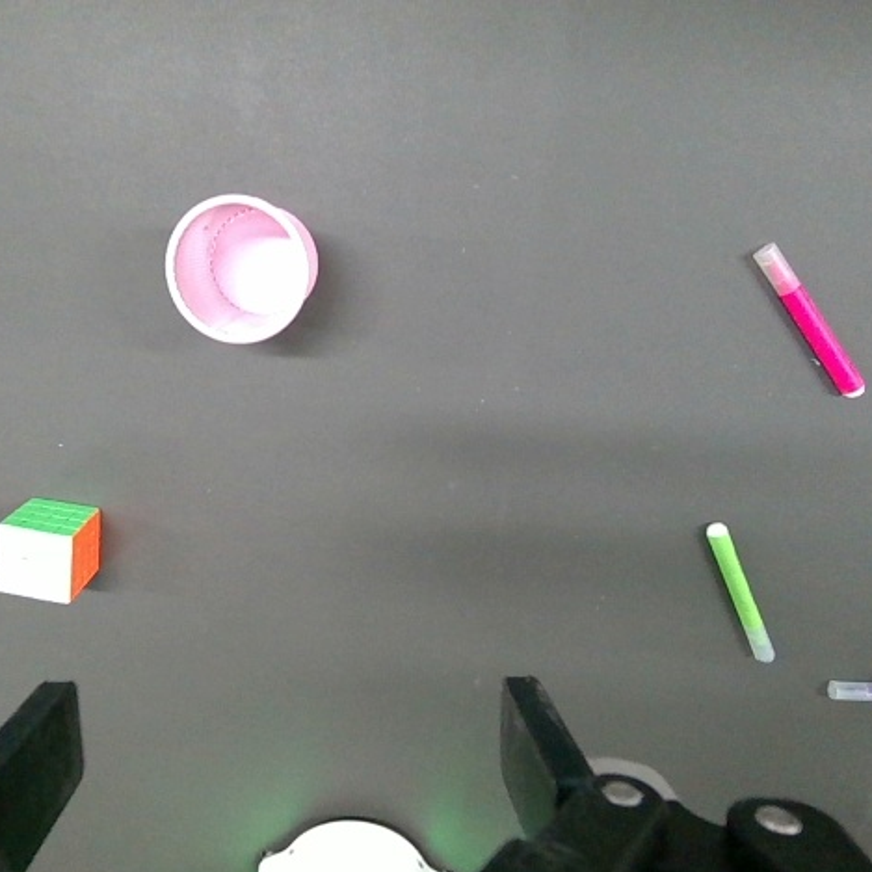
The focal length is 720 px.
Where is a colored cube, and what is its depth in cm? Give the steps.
Location: (49, 543)
Edge pixels: (48, 501), (48, 599)
Apparent span = 599 - 501 = 98 px
True span ≈ 8.2 cm
Distance = focal length × true span / apparent span = 720 × 8.2 / 98 = 60.2 cm
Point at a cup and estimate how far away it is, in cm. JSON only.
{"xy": [240, 264], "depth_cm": 53.1}
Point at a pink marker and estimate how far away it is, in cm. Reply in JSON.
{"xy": [768, 259], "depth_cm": 50.5}
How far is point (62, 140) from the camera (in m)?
0.521
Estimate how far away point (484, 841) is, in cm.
68.7
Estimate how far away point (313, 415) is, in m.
0.570
